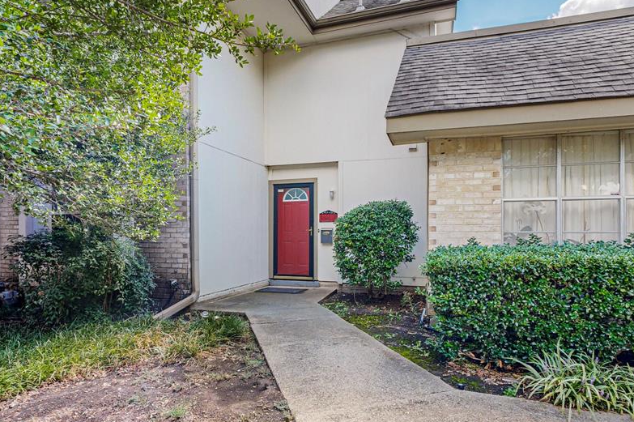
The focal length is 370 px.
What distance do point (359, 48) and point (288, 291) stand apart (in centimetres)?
589

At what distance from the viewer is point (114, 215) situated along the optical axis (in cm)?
459

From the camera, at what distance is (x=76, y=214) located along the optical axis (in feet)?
14.3

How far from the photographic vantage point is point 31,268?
219 inches

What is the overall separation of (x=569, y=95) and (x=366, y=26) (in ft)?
16.7

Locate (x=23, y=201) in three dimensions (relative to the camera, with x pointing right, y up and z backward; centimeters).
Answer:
(-310, 9, -395)

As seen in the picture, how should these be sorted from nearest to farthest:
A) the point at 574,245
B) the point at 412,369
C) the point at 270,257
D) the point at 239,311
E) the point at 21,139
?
1. the point at 21,139
2. the point at 412,369
3. the point at 574,245
4. the point at 239,311
5. the point at 270,257

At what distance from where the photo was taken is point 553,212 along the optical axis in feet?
17.3

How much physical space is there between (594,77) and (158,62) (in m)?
5.41

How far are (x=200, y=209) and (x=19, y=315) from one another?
11.2 feet

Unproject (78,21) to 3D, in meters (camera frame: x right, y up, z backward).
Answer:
(-2.60, 2.06, -4.22)

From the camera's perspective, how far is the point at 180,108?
4638 mm

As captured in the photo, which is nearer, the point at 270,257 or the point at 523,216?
the point at 523,216

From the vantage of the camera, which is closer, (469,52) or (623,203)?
(623,203)

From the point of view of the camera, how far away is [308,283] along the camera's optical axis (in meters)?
9.00

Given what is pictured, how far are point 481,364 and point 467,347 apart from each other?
8.7 inches

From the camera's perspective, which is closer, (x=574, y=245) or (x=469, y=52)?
(x=574, y=245)

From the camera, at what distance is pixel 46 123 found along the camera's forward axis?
3.20m

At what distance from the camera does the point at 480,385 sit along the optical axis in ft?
11.1

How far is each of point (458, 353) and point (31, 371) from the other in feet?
14.3

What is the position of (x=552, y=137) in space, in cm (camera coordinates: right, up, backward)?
(333, 102, -530)

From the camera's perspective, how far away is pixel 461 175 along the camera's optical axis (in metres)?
5.48

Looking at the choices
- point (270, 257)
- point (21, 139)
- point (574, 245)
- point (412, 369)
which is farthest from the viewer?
point (270, 257)
